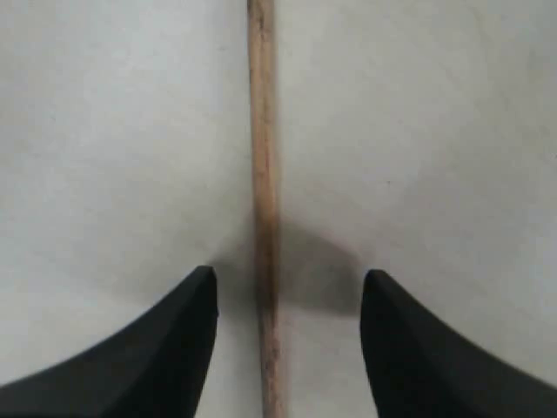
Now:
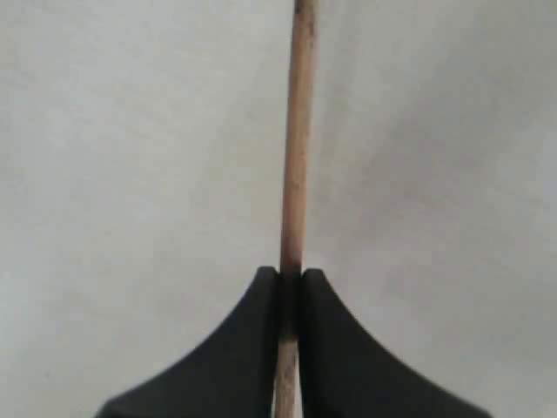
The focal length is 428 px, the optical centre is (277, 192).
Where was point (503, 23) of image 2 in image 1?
[434, 83]
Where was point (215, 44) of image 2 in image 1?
[107, 82]
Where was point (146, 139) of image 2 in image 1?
[27, 183]
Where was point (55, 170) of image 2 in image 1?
out of view
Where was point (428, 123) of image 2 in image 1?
[352, 190]
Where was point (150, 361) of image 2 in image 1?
out of view
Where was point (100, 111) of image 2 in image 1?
out of view
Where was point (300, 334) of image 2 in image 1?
on the gripper
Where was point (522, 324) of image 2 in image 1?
out of view
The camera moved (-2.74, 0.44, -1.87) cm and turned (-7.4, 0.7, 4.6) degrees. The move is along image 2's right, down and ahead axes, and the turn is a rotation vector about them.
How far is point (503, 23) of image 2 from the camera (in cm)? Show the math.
Match in image 1: (434, 83)
Lens distortion: small
Corrected for the turn = (434, 83) rotated by (7.4, -0.7, -4.6) degrees = (423, 10)
Shift in x = 423 - 503 = -80 px
Pixels from centre = 423 - 277 = 146 px
Depth = (focal length * move right - pixels from centre * move ahead) / shift = (428 * (-2.74) - 146 * (-1.87)) / (-80) = (-1172.72 - (-273.02)) / (-80) = -899.7 / (-80) = 11.2 cm
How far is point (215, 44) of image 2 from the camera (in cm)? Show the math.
Match in image 1: (107, 82)
Lens distortion: small
Corrected for the turn = (107, 82) rotated by (7.4, -0.7, -4.6) degrees = (83, 35)
Shift in x = 83 - 215 = -132 px
Pixels from centre = 83 - 277 = -194 px
Depth = (focal length * move right - pixels from centre * move ahead) / shift = (428 * (-2.74) - (-194) * (-1.87)) / (-132) = (-1172.72 - 362.78) / (-132) = -1535.5 / (-132) = 11.6 cm
